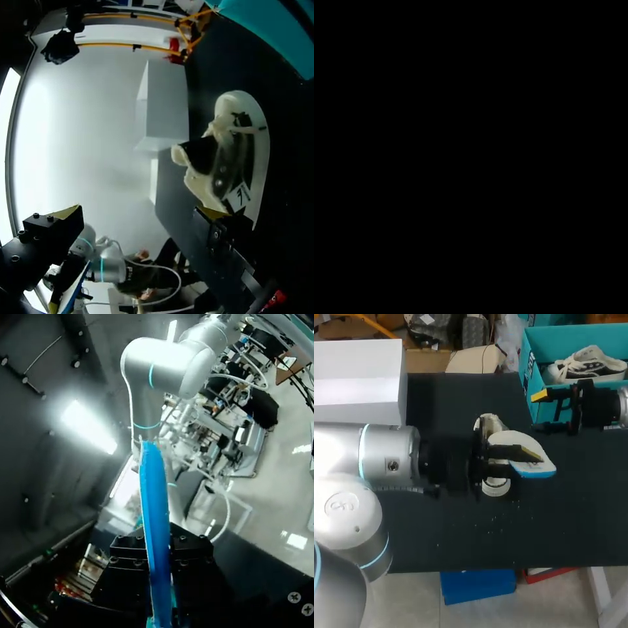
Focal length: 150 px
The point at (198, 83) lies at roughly 406 millimetres from the camera.
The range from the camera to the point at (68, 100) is 1477 millimetres.
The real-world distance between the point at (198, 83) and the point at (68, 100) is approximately 1648 millimetres.
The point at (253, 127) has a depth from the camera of 176 millimetres.
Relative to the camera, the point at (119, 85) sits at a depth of 1632 millimetres.
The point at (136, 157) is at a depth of 1668 millimetres.
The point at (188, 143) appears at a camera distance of 203 millimetres.
